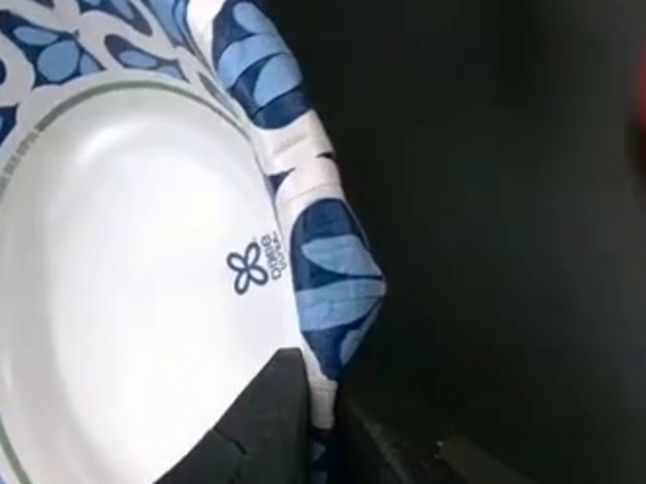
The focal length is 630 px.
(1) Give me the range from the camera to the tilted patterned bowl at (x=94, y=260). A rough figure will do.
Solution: 7 in
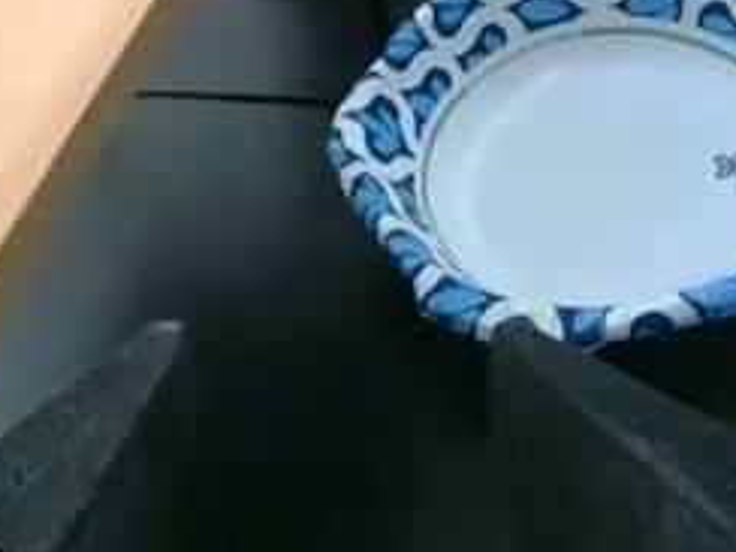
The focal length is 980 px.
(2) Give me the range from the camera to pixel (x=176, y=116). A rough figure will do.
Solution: 18 in
